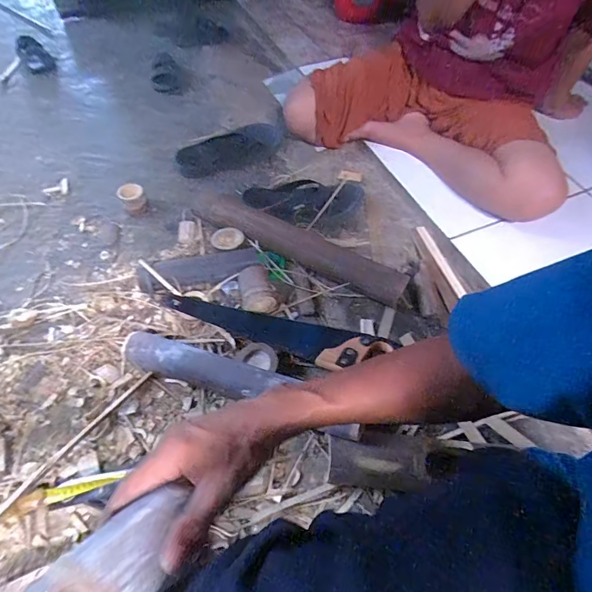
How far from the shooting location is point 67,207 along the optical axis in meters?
0.90

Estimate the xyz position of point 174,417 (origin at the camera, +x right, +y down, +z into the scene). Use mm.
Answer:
(-207, 208, 662)

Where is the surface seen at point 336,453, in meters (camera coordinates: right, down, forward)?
(0.058, 0.224, 0.553)

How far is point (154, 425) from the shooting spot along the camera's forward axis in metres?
0.65

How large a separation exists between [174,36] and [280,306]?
0.94 metres

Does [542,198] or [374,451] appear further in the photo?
[542,198]

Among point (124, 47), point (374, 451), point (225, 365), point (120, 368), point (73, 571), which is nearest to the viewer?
point (73, 571)

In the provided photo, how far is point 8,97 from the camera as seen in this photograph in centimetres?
109.1

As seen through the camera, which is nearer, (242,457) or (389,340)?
(242,457)

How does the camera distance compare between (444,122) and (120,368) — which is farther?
(444,122)

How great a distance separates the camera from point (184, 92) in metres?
1.14

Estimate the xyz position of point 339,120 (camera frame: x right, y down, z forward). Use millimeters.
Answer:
(104, -414, 918)

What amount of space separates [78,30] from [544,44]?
1.36 metres

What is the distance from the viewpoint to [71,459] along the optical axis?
61.8 cm

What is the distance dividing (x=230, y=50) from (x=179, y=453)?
125.8 centimetres

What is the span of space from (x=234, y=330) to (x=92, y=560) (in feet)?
1.56

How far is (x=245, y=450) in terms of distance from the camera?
320 millimetres

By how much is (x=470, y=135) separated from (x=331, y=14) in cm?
66.9

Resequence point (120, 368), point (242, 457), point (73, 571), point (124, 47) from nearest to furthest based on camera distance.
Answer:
point (73, 571) → point (242, 457) → point (120, 368) → point (124, 47)

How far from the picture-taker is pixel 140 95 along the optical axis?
1.13m

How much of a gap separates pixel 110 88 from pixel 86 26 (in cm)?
34.3

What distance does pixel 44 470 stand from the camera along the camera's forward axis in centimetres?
60.7

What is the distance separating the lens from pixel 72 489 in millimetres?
584
